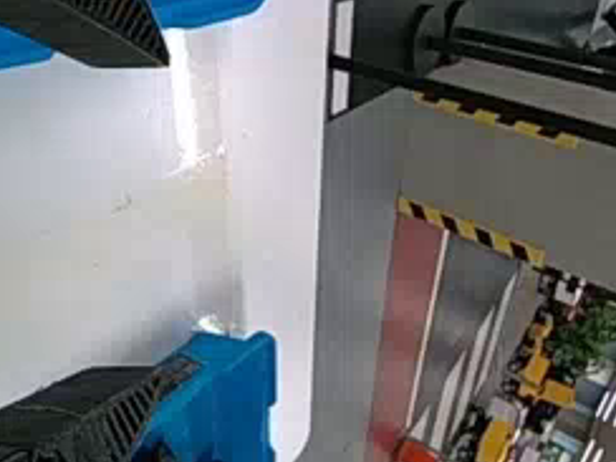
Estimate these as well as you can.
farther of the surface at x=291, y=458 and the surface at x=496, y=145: the surface at x=496, y=145
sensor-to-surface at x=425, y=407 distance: 5.3 metres
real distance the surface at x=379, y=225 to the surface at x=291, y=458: 2.0 metres
